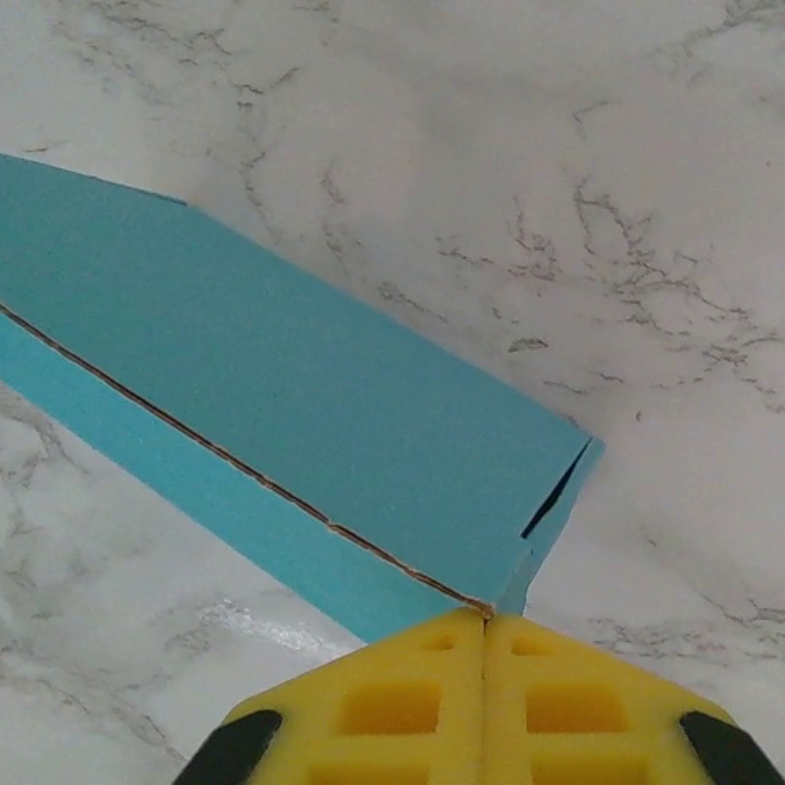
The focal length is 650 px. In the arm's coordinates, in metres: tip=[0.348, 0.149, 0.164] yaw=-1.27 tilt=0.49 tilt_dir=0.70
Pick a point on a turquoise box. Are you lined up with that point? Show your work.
Turquoise box: at (411, 535)
Going straight down, the gripper lands at: (566, 501)
Error right in the picture ≈ -0.016 m
Error up in the picture ≈ 0.012 m (as if seen from straight overhead; perspective puts the point's pixel below the landing spot)
Picture right, in the arm's axes = (cos(yaw), sin(yaw)) = (cos(-1.27), sin(-1.27)) = (0.296, -0.955)
Picture up, in the arm's axes = (-sin(yaw), cos(yaw)) = (0.955, 0.296)
Move = error right × picture right + error up × picture up = -0.016 × (0.296, -0.955) + 0.012 × (0.955, 0.296) = (0.007, 0.019) m
Goal = tip + move = (0.348, 0.149) + (0.007, 0.019) = (0.355, 0.168) m
Distance to move = √(0.007² + 0.019²) = 0.02025 m
Lined up (within 0.02 m)? 0.02025 ≥ 0.02, so no
